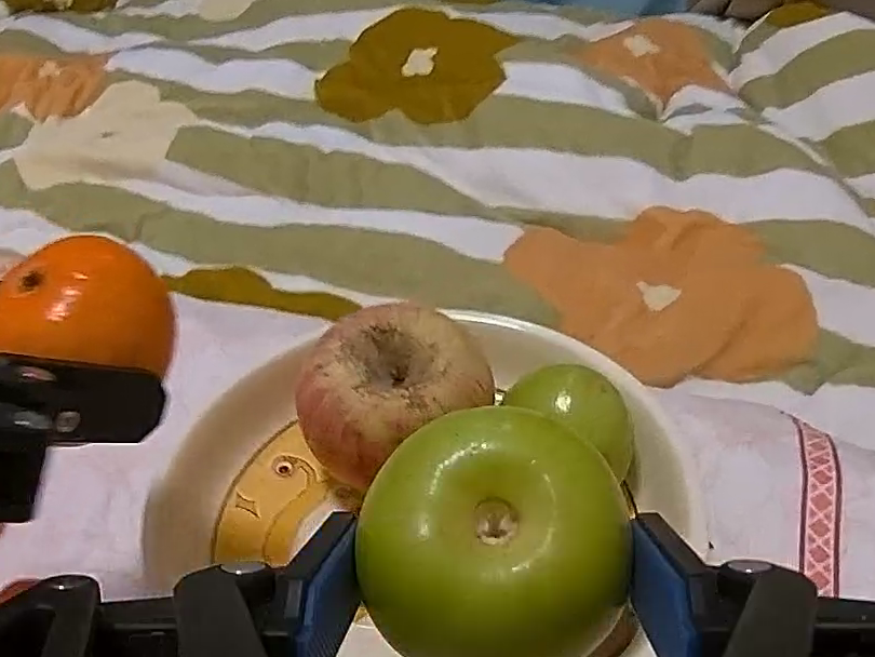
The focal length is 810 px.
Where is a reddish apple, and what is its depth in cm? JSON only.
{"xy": [390, 374], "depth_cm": 27.8}
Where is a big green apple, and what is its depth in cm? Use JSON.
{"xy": [496, 538], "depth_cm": 12.1}
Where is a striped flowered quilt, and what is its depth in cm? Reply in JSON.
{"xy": [480, 148], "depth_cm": 84.0}
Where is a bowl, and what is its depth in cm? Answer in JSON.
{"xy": [185, 453], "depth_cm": 29.1}
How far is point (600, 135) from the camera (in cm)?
81.8
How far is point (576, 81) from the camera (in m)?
0.871
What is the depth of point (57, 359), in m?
0.175
